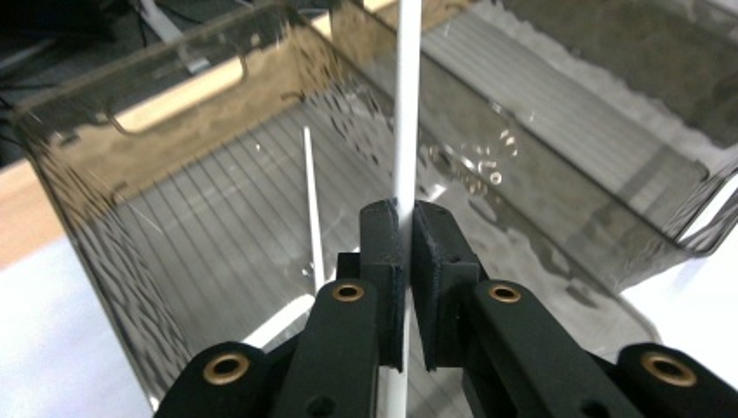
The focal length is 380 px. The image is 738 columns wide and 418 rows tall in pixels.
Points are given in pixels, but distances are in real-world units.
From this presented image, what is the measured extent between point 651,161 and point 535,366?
29.3cm

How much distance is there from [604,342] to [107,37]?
64.63 inches

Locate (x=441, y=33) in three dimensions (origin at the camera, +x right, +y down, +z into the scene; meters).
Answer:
(0.064, -0.155, 0.333)

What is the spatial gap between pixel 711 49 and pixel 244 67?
1.014 ft

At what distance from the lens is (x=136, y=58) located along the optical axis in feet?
0.67

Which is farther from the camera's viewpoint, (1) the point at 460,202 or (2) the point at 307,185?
(2) the point at 307,185

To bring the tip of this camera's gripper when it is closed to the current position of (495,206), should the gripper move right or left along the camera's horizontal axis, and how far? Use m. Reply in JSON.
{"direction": "right", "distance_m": 0.048}

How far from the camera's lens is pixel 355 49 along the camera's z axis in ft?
0.87

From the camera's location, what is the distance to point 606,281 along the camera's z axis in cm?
20.2

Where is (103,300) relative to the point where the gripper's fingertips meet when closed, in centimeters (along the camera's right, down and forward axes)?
(-10.6, 2.6, 2.2)

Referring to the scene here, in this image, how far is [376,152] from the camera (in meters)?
0.24

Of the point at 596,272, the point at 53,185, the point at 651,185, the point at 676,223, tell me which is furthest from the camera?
the point at 651,185

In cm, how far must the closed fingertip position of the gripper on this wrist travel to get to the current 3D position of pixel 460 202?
9.3

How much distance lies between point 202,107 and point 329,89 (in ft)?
0.28

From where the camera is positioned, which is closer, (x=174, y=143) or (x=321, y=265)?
(x=321, y=265)

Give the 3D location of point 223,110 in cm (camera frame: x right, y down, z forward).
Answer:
(-10.1, -6.8, 26.1)

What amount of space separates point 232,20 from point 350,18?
0.248 ft

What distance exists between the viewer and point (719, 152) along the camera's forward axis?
0.918 ft

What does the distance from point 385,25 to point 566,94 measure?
0.555 ft

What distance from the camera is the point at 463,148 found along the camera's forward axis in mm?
232

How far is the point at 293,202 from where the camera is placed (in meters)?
0.25

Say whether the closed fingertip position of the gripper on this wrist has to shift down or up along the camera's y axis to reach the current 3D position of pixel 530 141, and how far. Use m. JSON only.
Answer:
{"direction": "up", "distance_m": 0.041}

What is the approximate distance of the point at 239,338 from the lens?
0.21m

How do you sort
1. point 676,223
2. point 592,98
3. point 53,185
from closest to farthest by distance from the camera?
point 53,185 → point 676,223 → point 592,98

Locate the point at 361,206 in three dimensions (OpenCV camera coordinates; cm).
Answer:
(-0.5, -0.2, 24.7)

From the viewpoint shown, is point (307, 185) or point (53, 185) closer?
point (53, 185)

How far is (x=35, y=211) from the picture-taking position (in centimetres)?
23.6
